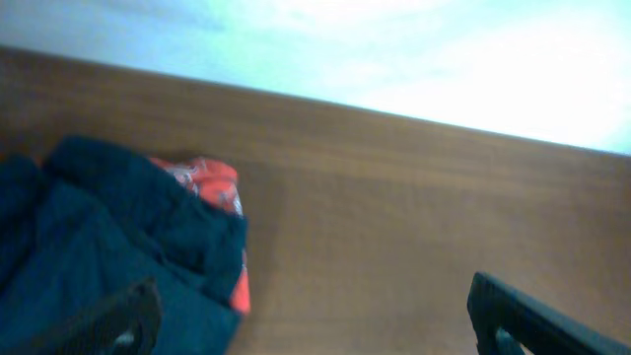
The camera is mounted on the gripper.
Q: I need to know whether the fabric at [105, 227] is less than 66 cm from the hand's fingertips.
A: yes
